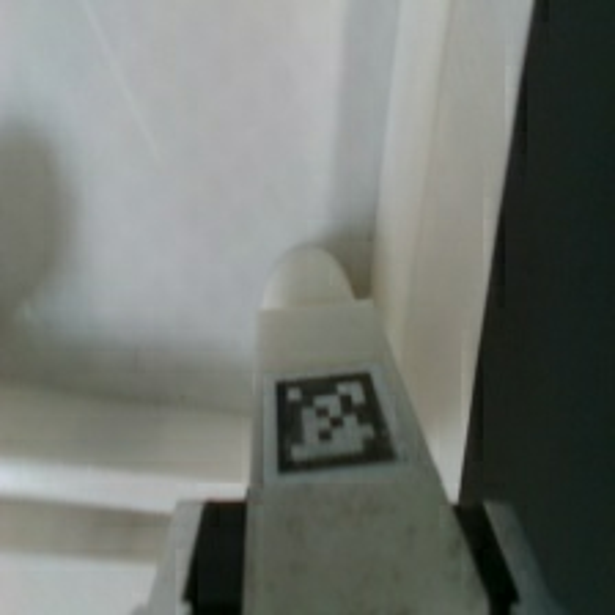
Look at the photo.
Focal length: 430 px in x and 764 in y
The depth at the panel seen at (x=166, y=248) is 13.4 centimetres.
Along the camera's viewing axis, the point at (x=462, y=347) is 12.0 centimetres out.
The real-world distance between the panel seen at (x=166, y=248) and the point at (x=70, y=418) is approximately 3.9 centimetres.
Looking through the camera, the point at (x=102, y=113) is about 12.7 centimetres away.
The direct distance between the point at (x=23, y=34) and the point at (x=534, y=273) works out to 16.3 centimetres.
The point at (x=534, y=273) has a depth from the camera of 14.8 centimetres.
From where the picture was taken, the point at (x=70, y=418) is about 12.8 centimetres away.
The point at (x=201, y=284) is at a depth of 13.7 centimetres.
